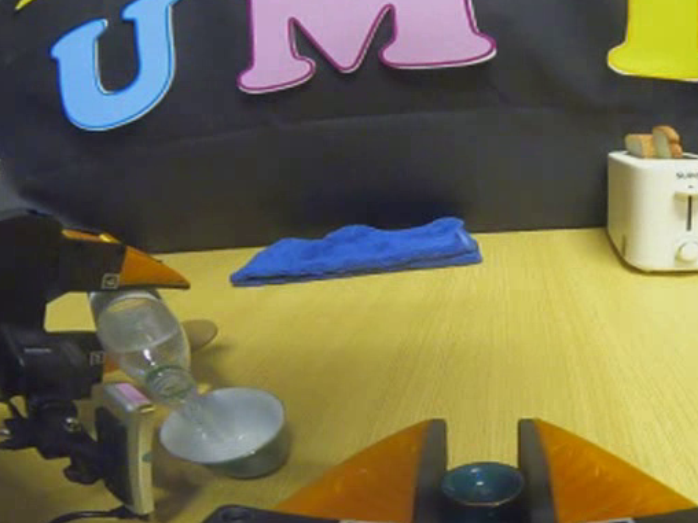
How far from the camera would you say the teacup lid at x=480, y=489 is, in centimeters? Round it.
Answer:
approximately 10 cm
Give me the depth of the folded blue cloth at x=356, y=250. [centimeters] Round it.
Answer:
approximately 68 cm
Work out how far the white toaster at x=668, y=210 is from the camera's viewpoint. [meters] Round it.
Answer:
approximately 0.38 m
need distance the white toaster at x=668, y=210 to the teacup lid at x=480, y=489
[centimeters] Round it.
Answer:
approximately 44 cm
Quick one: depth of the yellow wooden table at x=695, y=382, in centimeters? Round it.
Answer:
approximately 24 cm
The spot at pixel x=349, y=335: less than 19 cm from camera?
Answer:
nope
